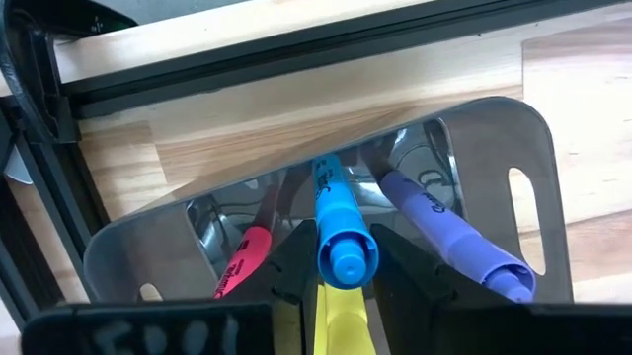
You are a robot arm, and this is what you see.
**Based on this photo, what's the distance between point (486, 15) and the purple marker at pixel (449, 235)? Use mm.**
Around 125 mm.

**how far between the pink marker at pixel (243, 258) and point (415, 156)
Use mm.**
Around 122 mm.

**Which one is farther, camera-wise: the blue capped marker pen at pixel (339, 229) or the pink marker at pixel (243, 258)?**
The pink marker.

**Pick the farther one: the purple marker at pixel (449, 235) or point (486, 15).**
Point (486, 15).

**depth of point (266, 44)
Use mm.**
Around 167 mm.

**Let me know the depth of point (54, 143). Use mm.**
Around 182 mm.

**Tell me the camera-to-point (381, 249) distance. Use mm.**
Around 91 mm.

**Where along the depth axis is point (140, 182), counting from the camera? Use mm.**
Around 208 mm.

